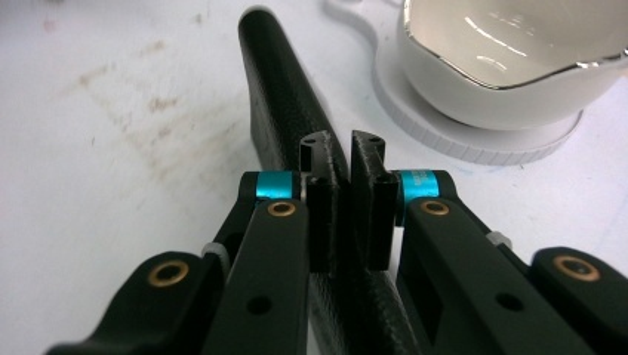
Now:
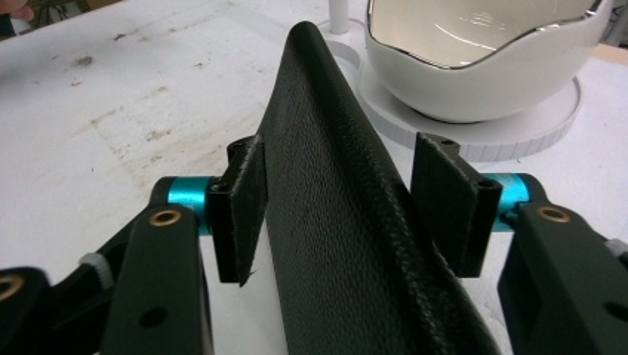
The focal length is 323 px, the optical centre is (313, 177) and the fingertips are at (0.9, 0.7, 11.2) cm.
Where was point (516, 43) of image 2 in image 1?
[556, 76]
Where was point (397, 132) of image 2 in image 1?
[414, 127]
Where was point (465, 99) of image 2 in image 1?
[489, 111]
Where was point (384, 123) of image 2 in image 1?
[402, 116]
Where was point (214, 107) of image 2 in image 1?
[221, 75]
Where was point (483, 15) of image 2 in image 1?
[514, 15]
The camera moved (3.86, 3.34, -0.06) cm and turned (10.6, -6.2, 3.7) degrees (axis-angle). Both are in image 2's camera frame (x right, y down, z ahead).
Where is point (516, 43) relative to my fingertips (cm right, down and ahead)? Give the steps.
Same point in image 1: (556, 76)
Lens distortion: small
Without the rotation = (556, 76) rotated by (-10.6, 6.2, -3.7) degrees = (597, 116)
Shift in x = 597 - 516 = 81 px
Pixels from centre = 597 - 313 = 284 px
Depth = (focal length * move right - pixels from centre * move ahead) / shift = (323 * 3.86 - 284 * (-0.06)) / 81 = (1246.78 - (-17.04)) / 81 = 1263.82 / 81 = 15.6 cm
Right of the camera ~ 9.9 cm
Down from the camera ~ -6.6 cm
Offset = (right, down, depth) - fingertips = (9.9, -6.6, 15.6) - (0.9, 0.7, 11.2) = (9.0, -7.3, 4.4) cm
Between the fingers? no
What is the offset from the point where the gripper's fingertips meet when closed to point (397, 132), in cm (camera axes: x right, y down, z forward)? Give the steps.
Same point in image 1: (414, 127)
Lens distortion: small
Without the rotation = (414, 127) rotated by (-10.6, 6.2, -3.7) degrees = (451, 179)
Shift in x = 451 - 397 = 54 px
Pixels from centre = 451 - 313 = 138 px
Depth = (focal length * move right - pixels from centre * move ahead) / shift = (323 * 3.86 - 138 * (-0.06)) / 54 = (1246.78 - (-8.28)) / 54 = 1255.06 / 54 = 23.2 cm
Right of the camera = (x - centre x) * depth / focal length = (397 - 313) * 23.2 / 323 = 6.0 cm
Down from the camera = (y - centre y) * depth / focal length = (132 - 177) * 23.2 / 323 = -3.2 cm
Offset = (right, down, depth) - fingertips = (6.0, -3.2, 23.2) - (0.9, 0.7, 11.2) = (5.1, -3.9, 12.0) cm
Between the fingers? no
